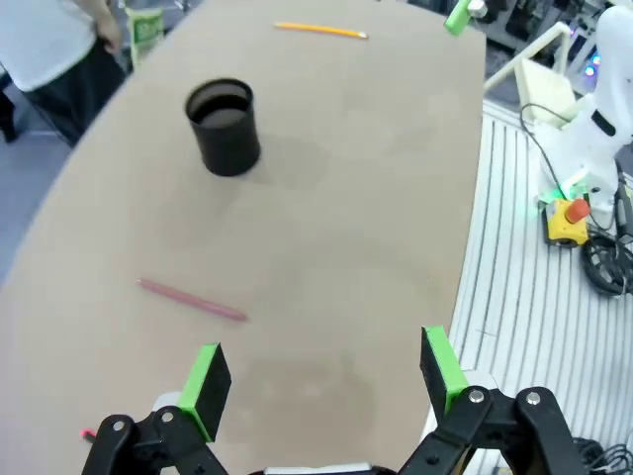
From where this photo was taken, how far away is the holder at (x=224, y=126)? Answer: 37.3 cm
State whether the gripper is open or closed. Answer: The gripper is open.
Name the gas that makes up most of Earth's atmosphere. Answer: Nitrogen makes up most of Earth's atmosphere.
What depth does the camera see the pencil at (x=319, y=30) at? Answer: 58.9 cm
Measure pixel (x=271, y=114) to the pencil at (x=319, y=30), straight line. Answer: 23.3 cm
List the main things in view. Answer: Table, black cup, two pencils, gripper fingers, person, robot arm
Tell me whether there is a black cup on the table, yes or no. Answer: Yes, there is.
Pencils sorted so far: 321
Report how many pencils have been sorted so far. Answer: So far, 321 pencils have been sorted.
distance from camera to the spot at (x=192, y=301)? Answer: 39.6 cm
